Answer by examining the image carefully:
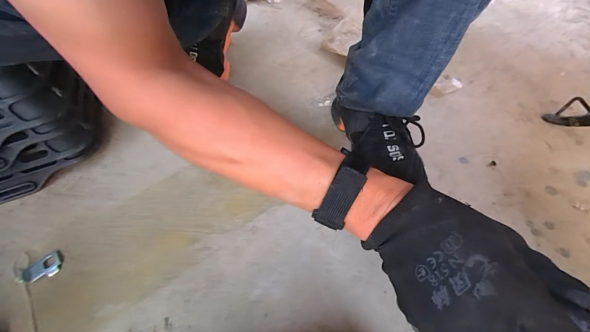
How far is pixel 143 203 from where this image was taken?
1.269 ft

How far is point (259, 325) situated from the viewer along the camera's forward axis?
0.296 m

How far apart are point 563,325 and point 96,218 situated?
0.482m

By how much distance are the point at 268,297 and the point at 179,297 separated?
4.16 inches

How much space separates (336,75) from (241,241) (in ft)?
1.258

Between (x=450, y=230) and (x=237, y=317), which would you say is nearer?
(x=450, y=230)

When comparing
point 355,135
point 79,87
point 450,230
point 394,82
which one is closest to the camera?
point 450,230

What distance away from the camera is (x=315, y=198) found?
8.22 inches

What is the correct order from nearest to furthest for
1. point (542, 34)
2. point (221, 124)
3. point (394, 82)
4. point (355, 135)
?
point (221, 124) < point (394, 82) < point (355, 135) < point (542, 34)

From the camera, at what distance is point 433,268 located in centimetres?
16.8

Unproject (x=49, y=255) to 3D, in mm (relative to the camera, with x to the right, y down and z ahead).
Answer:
(-318, 116, 343)

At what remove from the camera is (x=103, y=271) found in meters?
0.333

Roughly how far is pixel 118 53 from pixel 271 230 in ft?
0.854

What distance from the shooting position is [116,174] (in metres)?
0.420

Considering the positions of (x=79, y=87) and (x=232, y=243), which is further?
(x=79, y=87)

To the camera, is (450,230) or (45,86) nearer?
(450,230)

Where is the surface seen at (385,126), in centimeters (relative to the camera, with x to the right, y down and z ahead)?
(11.7, -5.1, 34.4)

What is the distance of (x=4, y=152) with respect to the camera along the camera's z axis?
0.353 metres

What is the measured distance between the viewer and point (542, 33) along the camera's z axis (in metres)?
0.658

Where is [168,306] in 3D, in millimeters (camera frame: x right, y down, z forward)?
(-146, 163, 307)

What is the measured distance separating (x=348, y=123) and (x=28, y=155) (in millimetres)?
460

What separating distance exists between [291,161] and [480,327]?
0.155 m

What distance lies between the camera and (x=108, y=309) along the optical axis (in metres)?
0.307
